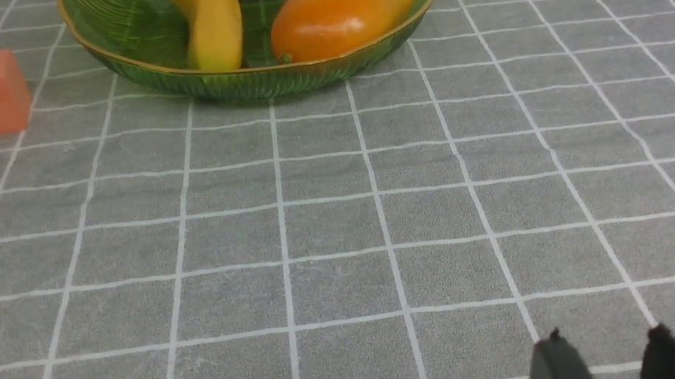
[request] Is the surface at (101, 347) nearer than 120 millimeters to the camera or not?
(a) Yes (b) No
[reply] b
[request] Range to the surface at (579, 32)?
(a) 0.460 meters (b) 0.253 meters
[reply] a
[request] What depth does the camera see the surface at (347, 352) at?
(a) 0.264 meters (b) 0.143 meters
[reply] a
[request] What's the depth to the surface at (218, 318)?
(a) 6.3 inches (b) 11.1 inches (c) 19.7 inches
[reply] b
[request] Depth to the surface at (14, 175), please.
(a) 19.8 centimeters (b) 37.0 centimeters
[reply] b
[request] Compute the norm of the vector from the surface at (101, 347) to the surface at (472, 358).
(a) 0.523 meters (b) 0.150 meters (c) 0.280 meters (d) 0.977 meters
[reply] b
